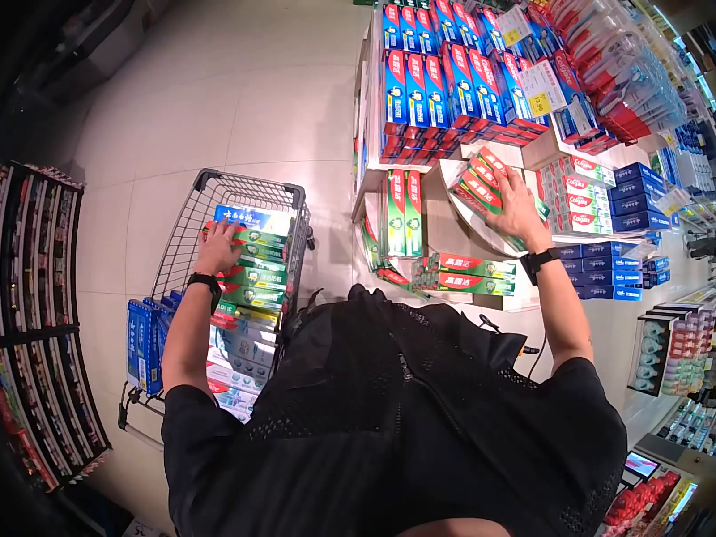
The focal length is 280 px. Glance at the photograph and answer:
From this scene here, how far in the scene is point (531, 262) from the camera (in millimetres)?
457

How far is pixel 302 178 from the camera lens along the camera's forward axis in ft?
5.01

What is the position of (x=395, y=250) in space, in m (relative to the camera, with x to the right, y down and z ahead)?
(0.096, -0.047, 0.709)

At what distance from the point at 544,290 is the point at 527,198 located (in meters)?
0.21

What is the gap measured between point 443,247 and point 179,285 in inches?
35.92

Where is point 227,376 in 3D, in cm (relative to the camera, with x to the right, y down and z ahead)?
(-31.4, 25.3, 56.5)

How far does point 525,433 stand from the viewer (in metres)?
0.16

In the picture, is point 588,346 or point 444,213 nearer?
point 588,346

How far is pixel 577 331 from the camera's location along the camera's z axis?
33.8cm

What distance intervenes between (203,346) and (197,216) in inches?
22.00

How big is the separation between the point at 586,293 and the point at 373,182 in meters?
0.81

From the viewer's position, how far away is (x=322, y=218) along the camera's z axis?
1.52 meters

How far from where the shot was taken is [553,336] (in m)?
0.38

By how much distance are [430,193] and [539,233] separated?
54.6 cm

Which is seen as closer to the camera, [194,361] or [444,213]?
[194,361]

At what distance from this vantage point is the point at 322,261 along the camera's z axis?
4.945 ft

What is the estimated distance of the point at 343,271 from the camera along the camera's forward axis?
152.0 centimetres

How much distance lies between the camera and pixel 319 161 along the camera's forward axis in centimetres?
153.0

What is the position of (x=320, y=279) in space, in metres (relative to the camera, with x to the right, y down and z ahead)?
(-0.205, 0.058, 1.505)

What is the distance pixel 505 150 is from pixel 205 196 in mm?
919
